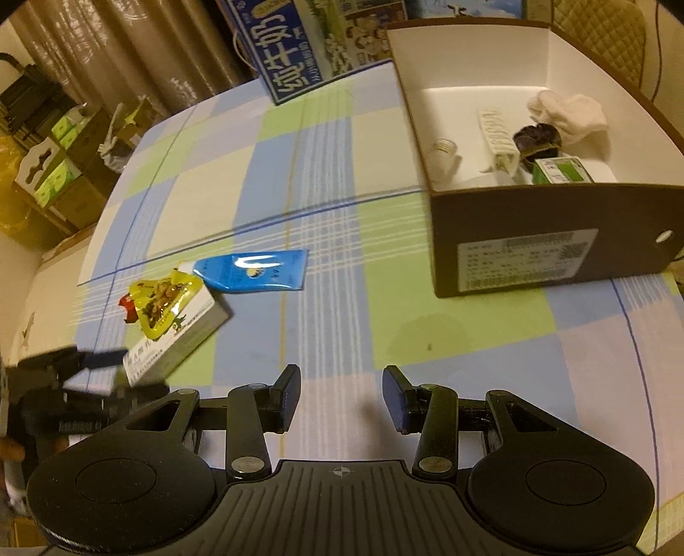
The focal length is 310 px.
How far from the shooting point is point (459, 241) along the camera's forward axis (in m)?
0.18

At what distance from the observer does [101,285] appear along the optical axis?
15.46 inches

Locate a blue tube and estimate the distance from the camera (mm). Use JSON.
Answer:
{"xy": [252, 271], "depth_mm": 307}

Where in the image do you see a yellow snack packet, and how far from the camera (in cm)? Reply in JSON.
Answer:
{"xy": [164, 301], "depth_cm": 29.0}

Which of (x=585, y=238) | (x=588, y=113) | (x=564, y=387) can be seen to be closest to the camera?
(x=585, y=238)

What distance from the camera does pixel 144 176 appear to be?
0.50m

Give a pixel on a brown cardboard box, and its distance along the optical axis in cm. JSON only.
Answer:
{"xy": [546, 239], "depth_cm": 17.1}

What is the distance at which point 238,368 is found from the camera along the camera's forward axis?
10.57 inches

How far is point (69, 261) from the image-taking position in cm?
101.0

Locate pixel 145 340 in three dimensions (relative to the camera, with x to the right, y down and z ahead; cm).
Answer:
(-19.6, 4.4, 27.8)

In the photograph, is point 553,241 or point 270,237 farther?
point 270,237

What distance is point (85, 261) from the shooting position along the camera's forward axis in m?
0.44

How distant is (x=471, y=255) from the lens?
19.4 centimetres

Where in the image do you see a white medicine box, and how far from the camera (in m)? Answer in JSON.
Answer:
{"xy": [179, 337], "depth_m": 0.273}

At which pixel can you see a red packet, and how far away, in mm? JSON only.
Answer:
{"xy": [126, 306], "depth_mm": 311}

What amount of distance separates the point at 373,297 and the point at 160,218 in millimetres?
351

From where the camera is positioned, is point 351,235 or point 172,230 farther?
point 172,230

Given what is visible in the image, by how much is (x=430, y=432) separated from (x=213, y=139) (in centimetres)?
56.6

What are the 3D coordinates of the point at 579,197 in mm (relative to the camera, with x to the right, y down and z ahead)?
(132, -55, 136)

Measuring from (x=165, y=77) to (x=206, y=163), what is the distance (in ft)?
4.55

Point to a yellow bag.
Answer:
(8, 200)

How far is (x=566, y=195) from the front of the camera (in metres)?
0.14

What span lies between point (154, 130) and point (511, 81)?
760 millimetres
